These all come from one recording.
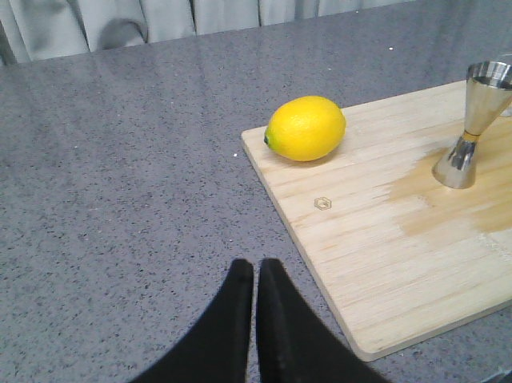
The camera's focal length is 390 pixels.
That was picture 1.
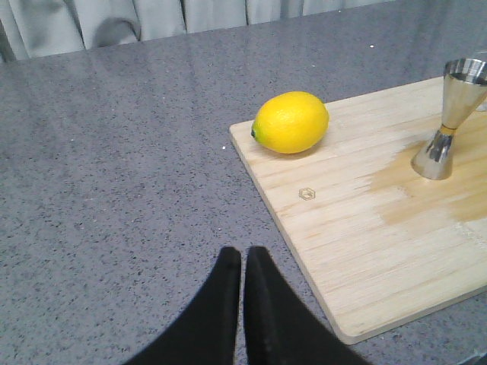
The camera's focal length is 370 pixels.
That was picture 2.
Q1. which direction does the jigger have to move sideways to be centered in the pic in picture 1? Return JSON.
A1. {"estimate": "left"}

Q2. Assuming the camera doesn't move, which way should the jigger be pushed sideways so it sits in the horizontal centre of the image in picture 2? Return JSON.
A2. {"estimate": "left"}

